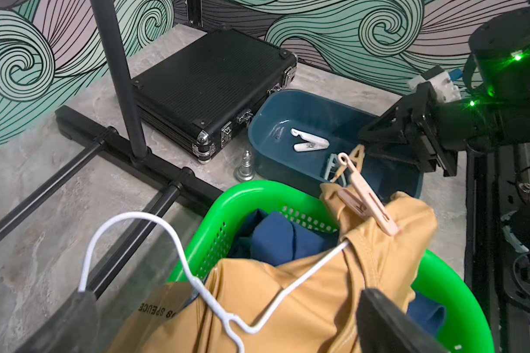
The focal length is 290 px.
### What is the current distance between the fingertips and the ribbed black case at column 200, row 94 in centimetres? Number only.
43.1

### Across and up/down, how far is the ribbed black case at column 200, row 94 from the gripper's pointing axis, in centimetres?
4.3 left, 8.5 down

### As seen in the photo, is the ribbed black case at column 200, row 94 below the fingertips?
no

